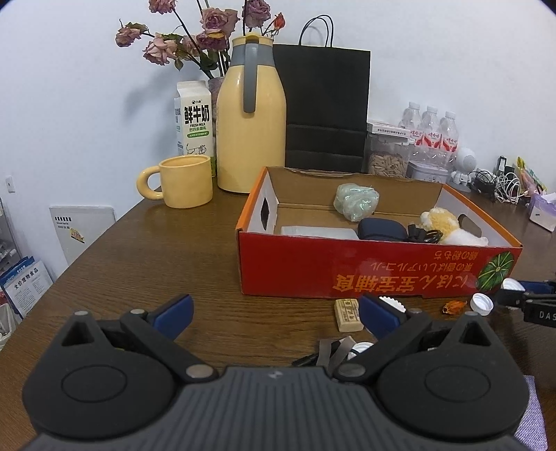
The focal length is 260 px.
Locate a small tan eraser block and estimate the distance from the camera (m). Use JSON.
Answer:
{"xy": [348, 314], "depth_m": 0.213}

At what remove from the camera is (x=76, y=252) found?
0.93 m

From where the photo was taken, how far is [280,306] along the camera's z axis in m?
0.24

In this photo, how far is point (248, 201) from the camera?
270mm

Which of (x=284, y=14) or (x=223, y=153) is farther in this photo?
(x=284, y=14)

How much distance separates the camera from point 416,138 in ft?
1.98

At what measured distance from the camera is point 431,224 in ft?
0.94

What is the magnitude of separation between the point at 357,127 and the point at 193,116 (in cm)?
37.3

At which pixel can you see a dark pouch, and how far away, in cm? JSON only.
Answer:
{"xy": [381, 229], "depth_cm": 31.5}

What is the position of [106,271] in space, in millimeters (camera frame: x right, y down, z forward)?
(-208, 49, 267)

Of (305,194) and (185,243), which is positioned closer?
(185,243)

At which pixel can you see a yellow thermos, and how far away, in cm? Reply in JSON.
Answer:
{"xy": [250, 118], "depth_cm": 42.6}

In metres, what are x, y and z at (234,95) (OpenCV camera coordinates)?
(-0.074, -0.242, 0.411)

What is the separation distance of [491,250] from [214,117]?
573 mm

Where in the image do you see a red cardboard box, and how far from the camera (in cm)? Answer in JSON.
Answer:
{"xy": [365, 274], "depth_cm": 22.4}

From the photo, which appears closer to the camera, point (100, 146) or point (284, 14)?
point (284, 14)

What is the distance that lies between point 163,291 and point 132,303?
0.04m

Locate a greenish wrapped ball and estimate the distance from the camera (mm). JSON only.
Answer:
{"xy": [356, 201], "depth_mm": 368}

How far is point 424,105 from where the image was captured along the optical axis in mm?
601

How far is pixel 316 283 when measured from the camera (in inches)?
9.16

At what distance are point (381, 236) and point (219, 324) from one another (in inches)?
8.32

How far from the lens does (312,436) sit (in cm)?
3.8
